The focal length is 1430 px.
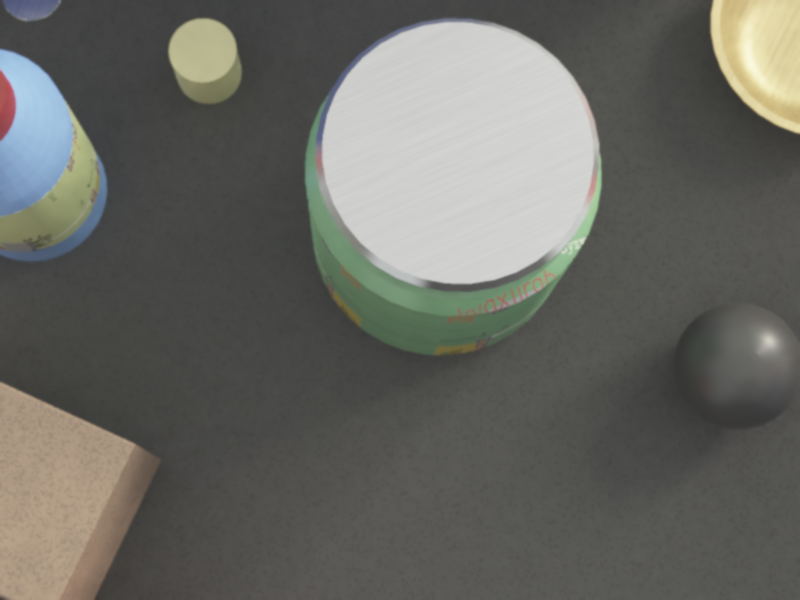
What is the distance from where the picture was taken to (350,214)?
405 millimetres

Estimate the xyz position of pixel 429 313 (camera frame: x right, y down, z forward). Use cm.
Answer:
(0.9, 0.4, 42.1)

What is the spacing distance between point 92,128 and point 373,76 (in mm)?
144

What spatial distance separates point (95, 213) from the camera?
0.499 meters

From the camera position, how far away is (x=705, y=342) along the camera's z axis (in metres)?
0.468

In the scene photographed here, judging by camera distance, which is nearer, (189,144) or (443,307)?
(443,307)

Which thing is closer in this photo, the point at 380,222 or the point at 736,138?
the point at 380,222

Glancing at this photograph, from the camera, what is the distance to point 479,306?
419mm

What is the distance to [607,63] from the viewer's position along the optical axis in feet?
1.718

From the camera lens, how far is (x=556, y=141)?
1.348 feet

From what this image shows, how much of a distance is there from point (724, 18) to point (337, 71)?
0.141m

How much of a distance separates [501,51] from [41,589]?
209 millimetres

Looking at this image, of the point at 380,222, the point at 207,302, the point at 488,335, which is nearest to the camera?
the point at 380,222

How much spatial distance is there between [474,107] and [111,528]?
0.581 feet

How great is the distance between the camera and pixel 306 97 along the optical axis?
0.518 metres

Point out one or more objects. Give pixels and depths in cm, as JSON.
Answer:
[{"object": "cylinder", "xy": [205, 61], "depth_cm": 49.5}]

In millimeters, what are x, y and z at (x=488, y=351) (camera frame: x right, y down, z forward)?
(31, 18, 502)

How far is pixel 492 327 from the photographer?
1.492 feet
